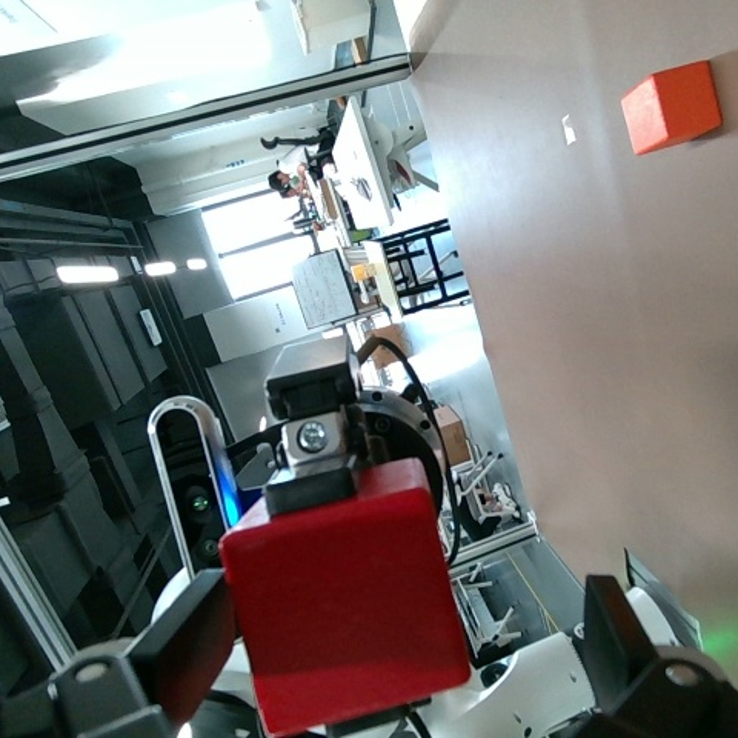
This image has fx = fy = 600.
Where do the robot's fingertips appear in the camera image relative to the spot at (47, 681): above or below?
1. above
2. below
1.

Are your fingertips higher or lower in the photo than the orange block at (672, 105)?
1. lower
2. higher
1.

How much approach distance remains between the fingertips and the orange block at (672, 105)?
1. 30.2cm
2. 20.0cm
1.

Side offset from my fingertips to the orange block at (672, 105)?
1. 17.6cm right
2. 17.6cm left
1.

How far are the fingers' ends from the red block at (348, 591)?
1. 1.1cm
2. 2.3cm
2.

